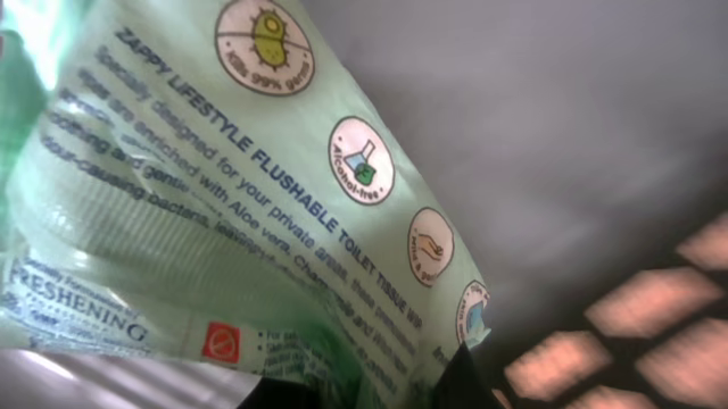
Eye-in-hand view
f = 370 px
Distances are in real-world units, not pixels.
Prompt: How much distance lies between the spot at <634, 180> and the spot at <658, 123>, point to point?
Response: About 0.023 m.

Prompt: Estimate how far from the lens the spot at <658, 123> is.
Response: Roughly 0.140 m.

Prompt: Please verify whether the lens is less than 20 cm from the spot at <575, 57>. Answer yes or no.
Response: Yes.

